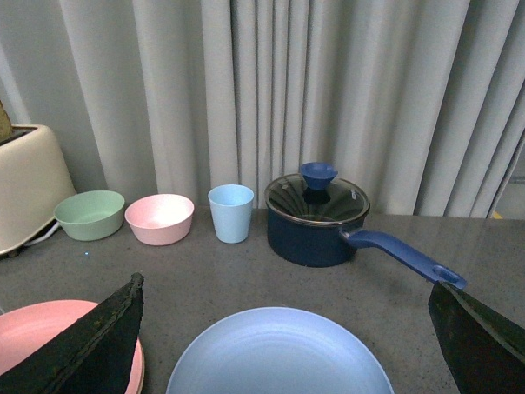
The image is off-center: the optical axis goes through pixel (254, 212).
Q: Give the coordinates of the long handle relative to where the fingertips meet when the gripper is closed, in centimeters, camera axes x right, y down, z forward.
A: (13.6, 1.3, 37.2)
